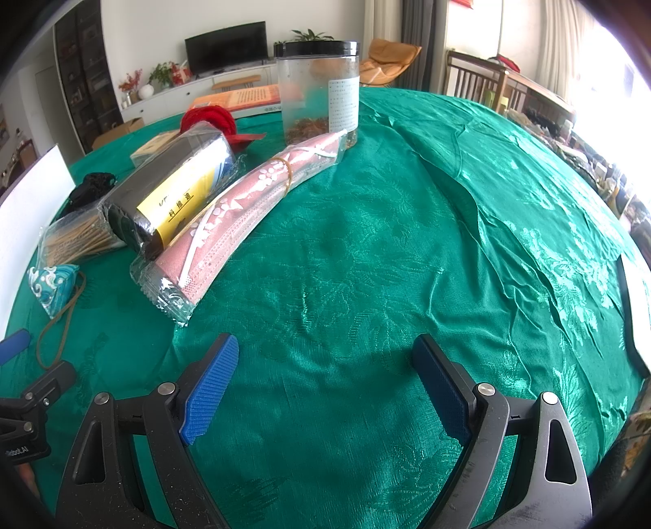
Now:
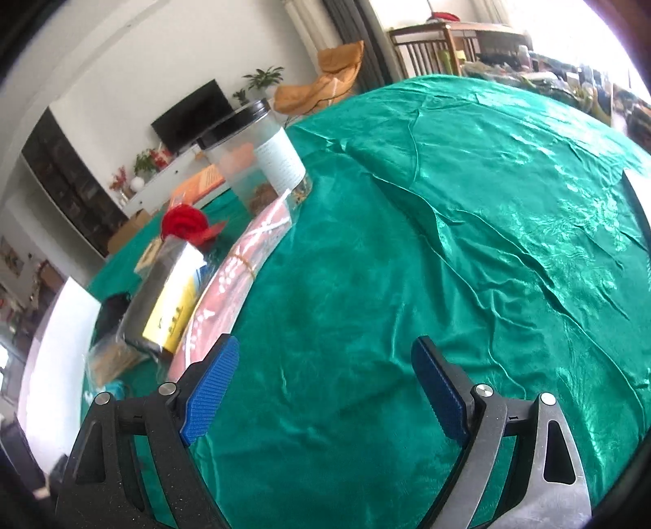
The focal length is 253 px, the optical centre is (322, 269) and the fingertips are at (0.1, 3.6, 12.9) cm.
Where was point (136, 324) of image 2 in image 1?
[132, 194]
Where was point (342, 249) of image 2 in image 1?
[385, 202]
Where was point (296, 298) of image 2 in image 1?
[331, 228]
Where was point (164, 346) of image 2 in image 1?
[158, 229]
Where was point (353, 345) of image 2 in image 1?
[390, 290]
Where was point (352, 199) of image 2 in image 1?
[398, 167]
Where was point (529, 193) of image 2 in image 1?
[546, 231]
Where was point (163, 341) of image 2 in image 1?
[158, 223]
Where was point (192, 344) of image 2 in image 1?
[205, 232]
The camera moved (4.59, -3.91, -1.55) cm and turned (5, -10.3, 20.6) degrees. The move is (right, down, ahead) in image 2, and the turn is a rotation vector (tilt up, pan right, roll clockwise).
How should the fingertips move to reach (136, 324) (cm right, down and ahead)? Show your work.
In image 1: (132, 194)
Lens distortion: too large to triangulate
Depth: about 15.5 cm
Right of the camera: about -14.7 cm
Down from the camera: about 4.4 cm
Offset = (right, down, depth) - fingertips = (-14.7, 4.4, 15.5) - (0.1, 3.6, 12.9) = (-14.8, 0.8, 2.6) cm
Would closing now pinch that exact spot? no
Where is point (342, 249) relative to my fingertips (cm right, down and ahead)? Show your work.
In image 1: (385, 202)
Lens distortion: small
With the camera's turn undone = (385, 202) rotated by (-5, 10.3, -20.6) degrees = (408, 195)
Disparity in x = 408 - 342 = 66 px
Pixels from centre = 408 - 322 = 86 px
Depth = (focal length * move right - pixels from centre * move ahead) / disparity = (253 * 4.59 - 86 * (-1.55)) / 66 = (1161.27 - (-133.3)) / 66 = 1294.57 / 66 = 19.6 cm
Right of the camera = (x - centre x) * depth / focal length = (342 - 322) * 19.6 / 253 = 1.5 cm
Down from the camera = (y - centre y) * depth / focal length = (249 - 269) * 19.6 / 253 = -1.5 cm
Offset = (right, down, depth) - fingertips = (1.5, -1.5, 19.6) - (0.1, 3.6, 12.9) = (1.4, -5.1, 6.7) cm
Would closing now pinch that exact spot? no
